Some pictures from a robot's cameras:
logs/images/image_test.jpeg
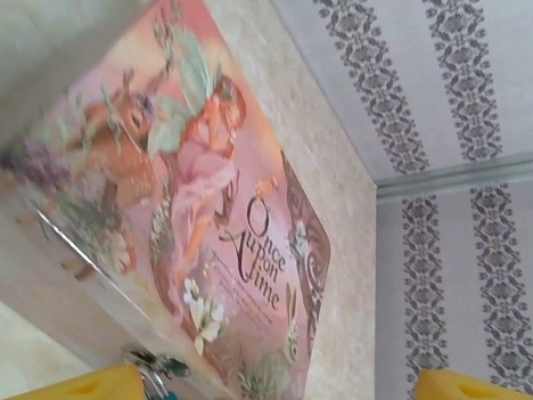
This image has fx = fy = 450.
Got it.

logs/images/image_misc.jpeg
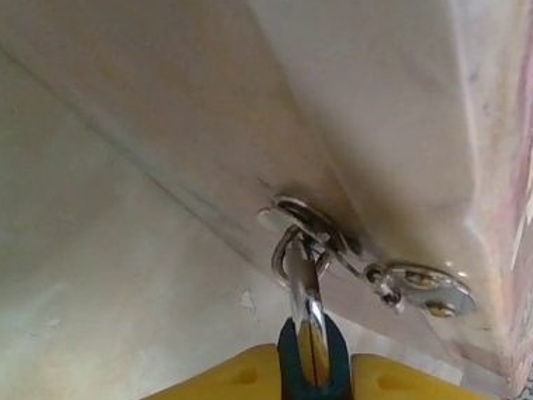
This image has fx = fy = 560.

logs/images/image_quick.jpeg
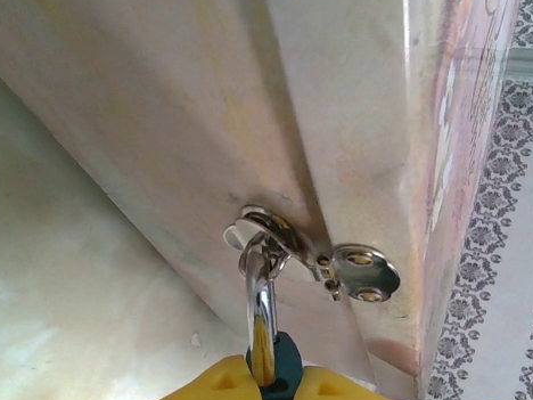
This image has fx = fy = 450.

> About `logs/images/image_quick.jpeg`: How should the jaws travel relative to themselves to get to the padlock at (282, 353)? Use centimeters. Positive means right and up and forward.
[0.1, 1.0, 0.0]
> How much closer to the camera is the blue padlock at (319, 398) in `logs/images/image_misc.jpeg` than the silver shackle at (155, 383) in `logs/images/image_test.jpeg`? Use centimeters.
14.0
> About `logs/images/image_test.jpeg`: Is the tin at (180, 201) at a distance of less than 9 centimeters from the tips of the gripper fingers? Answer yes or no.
no
